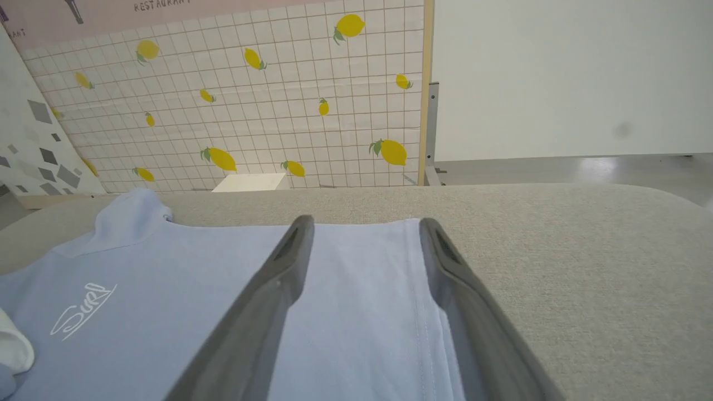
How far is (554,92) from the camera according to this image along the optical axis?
2.905 ft

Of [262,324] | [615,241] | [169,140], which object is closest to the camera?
[262,324]

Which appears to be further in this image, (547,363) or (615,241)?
(615,241)

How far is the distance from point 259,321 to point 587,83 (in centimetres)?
117.1

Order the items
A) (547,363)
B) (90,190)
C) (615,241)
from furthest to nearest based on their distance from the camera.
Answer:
1. (90,190)
2. (615,241)
3. (547,363)

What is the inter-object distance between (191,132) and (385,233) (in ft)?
2.892

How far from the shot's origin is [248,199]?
0.403 meters

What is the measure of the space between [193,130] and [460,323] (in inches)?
41.26

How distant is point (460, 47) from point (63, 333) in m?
1.028

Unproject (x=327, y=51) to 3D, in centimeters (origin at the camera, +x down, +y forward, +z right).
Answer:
(-39.9, 73.9, -7.7)

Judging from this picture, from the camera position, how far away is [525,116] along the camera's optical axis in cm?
93.6

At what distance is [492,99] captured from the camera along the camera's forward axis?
91.7 cm

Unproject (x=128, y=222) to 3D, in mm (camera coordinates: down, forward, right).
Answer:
(30, 356, -301)

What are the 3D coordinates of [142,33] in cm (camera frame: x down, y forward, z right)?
(-47.1, 75.1, -60.4)

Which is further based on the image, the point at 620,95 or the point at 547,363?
the point at 620,95

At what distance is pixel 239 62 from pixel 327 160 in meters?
0.379

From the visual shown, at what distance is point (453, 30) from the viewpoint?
817 mm

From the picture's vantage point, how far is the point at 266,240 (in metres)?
0.309

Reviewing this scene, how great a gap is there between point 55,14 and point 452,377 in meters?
1.268

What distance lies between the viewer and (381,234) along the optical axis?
0.985 ft

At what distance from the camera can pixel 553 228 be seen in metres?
0.290

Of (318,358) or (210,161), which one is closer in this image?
(318,358)

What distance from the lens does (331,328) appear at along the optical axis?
0.212 metres
